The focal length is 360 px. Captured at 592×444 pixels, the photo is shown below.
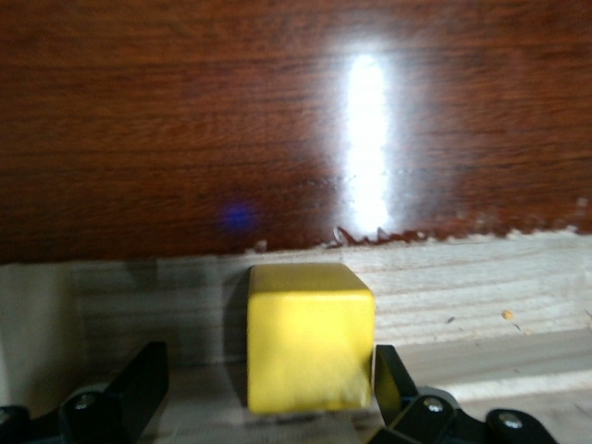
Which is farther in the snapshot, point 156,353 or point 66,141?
point 156,353

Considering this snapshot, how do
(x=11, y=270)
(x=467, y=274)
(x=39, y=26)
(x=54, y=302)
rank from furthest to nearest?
(x=467, y=274)
(x=54, y=302)
(x=11, y=270)
(x=39, y=26)

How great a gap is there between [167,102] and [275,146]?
0.099ft

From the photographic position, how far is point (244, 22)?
0.093 metres

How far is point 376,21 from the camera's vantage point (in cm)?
9.7

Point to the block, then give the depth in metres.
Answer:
(310,338), 0.138 metres

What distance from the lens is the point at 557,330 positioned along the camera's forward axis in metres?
0.206

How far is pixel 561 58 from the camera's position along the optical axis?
0.104m

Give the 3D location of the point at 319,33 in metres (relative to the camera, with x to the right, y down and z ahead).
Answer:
(0.006, -0.051, 0.095)

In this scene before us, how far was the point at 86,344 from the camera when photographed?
176 mm

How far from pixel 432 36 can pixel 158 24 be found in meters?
0.074

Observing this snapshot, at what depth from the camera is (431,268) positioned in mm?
194

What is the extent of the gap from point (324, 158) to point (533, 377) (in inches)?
6.07

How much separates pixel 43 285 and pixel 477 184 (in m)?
0.171

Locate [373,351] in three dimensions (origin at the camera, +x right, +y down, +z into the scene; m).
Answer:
(0.030, 0.051, 0.144)

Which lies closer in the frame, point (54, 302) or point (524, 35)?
point (524, 35)

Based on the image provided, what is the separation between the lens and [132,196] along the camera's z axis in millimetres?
94

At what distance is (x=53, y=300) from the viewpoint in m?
0.156
